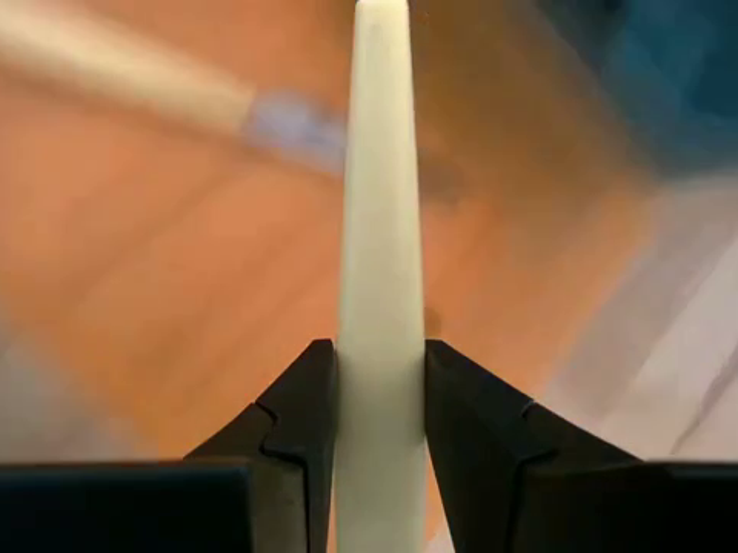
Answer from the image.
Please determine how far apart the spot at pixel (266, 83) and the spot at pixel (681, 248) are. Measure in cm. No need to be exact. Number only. 26
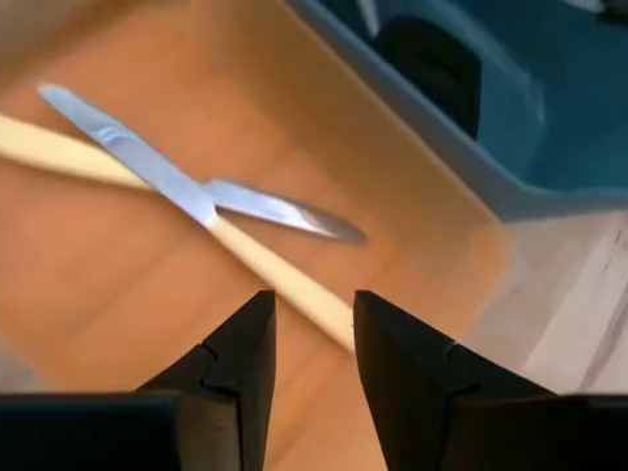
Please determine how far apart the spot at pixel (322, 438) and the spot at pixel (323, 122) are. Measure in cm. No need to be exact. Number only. 18
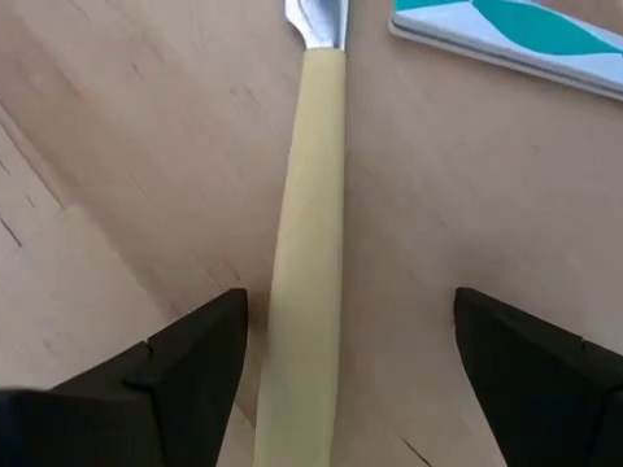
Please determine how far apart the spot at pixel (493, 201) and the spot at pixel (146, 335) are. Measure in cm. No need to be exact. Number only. 10
